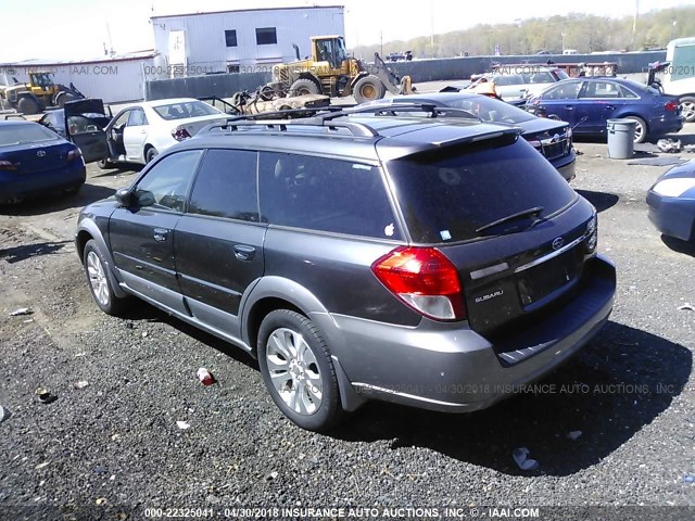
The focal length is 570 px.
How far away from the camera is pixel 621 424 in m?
3.23

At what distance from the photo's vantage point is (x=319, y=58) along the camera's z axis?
1141 inches

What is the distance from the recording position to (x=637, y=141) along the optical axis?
13.1 metres

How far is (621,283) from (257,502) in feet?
13.0

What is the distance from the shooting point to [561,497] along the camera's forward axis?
274cm

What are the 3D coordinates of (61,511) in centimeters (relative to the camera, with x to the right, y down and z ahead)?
(-143, 126, 285)

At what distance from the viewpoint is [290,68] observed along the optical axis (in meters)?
28.9

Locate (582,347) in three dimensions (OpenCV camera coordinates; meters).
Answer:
(1.33, 0.49, 3.23)

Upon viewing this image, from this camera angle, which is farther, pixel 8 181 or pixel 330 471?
pixel 8 181

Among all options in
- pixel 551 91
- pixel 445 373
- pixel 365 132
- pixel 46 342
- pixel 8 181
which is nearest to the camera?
pixel 445 373

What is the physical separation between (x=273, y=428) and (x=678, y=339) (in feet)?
9.76

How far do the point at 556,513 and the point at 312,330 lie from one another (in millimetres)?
1480

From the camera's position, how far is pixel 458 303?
2.71 meters

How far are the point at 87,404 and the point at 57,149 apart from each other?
8140 millimetres

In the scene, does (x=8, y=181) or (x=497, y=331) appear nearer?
(x=497, y=331)

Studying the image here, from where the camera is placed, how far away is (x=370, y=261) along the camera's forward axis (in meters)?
2.82

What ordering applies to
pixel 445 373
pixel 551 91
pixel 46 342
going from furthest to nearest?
pixel 551 91 > pixel 46 342 > pixel 445 373

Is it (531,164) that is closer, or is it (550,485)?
(550,485)

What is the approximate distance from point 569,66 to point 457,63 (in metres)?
24.4

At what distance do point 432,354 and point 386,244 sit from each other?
0.58 metres

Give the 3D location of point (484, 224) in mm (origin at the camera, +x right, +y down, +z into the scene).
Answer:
(703, -186, 2924)

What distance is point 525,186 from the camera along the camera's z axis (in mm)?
3279

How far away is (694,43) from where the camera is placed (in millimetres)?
15828
